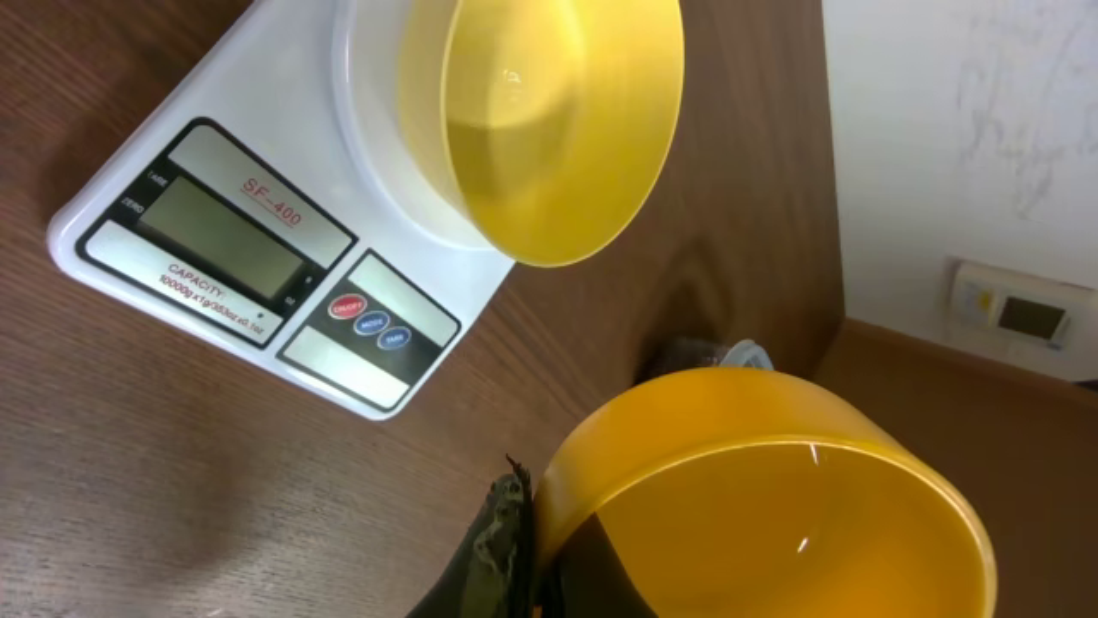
**How wide do my fingers need to spread to hold the display at (189, 217), in cm?**
1.8

**which is deeper the scale at (261, 224) or the yellow scoop at (539, 88)**
yellow scoop

